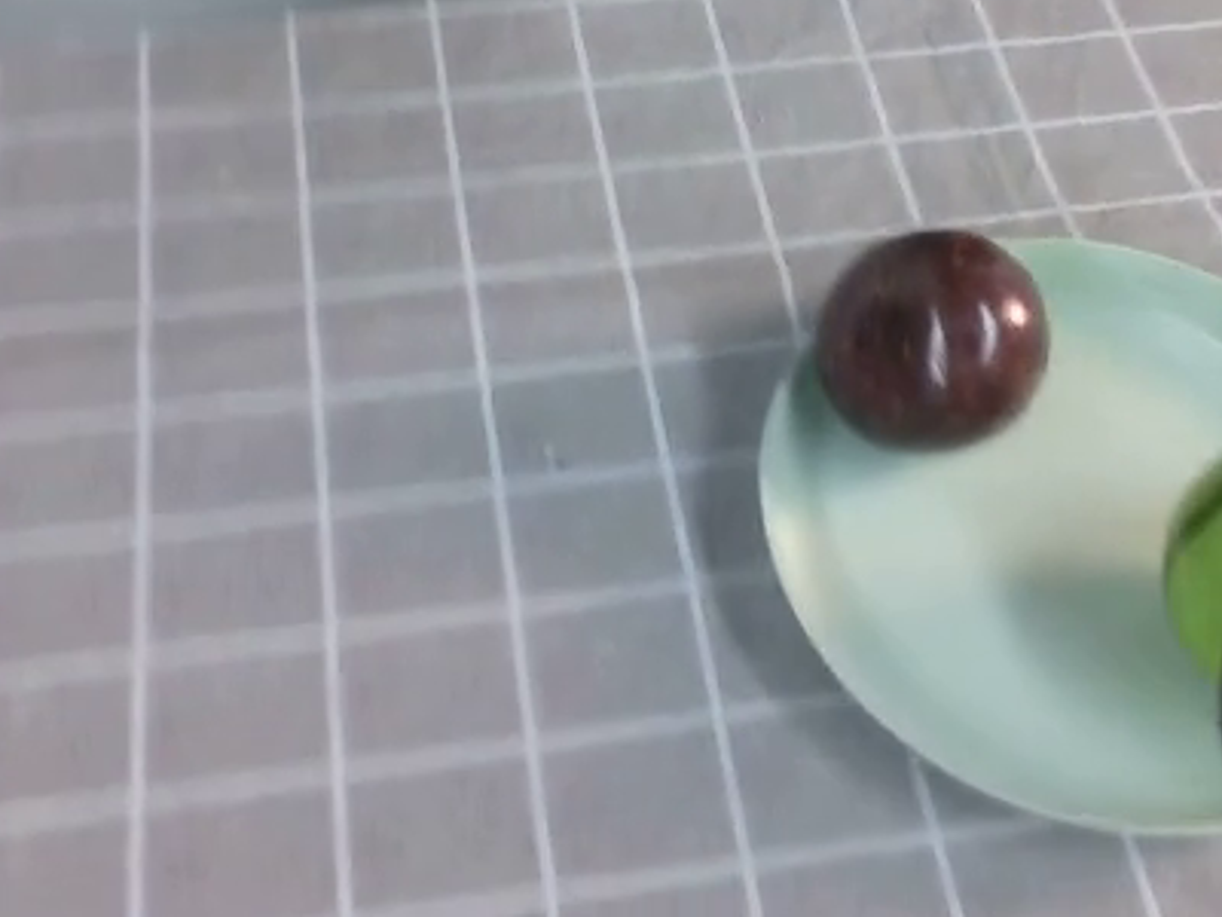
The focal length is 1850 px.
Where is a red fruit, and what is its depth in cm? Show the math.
Location: (933, 337)
Opposite edges: (815, 353), (1046, 327)
Apparent size = √((1046 − 815)² + (353 − 327)²) = 232 px
Actual size ≈ 6.5 cm
Depth = focal length × actual size ÷ apparent size = 1850 × 6.5 ÷ 232 = 51.8 cm
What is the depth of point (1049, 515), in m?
0.533
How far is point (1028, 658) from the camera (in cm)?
50.2
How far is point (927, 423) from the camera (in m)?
0.519
